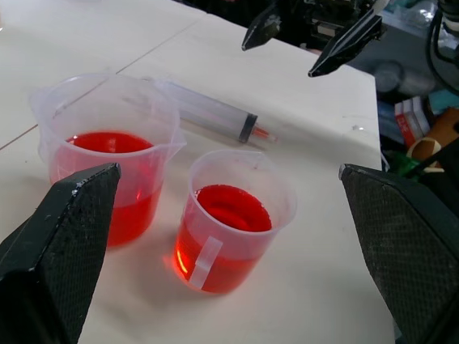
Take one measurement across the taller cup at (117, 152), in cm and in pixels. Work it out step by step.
Real span ≈ 13.1 cm
Endpoints: (86, 74), (147, 227)
Span in pixels = √((147 − 86)² + (227 − 74)²) = 165 px
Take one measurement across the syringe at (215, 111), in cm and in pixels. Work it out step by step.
Real span ≈ 3.5 cm
Endpoints: (209, 129), (220, 102)
Span in pixels = √((220 − 209)² + (129 − 102)²) = 29 px
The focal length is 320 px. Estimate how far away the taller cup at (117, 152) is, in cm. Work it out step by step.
Distance from the camera = focal length × real span / span in pixels = 320 × 13.1 / 165 = 25.4 cm
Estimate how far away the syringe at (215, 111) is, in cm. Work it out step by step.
Distance from the camera = focal length × real span / span in pixels = 320 × 3.5 / 29 = 38.6 cm
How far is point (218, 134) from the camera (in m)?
0.391
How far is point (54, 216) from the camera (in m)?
0.065
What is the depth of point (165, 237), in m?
0.273
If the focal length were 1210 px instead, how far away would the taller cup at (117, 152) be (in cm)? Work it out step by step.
Distance from the camera = focal length × real span / span in pixels = 1210 × 13.1 / 165 = 96.1 cm
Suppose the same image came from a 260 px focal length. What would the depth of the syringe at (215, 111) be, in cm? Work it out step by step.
Distance from the camera = focal length × real span / span in pixels = 260 × 3.5 / 29 = 31.4 cm
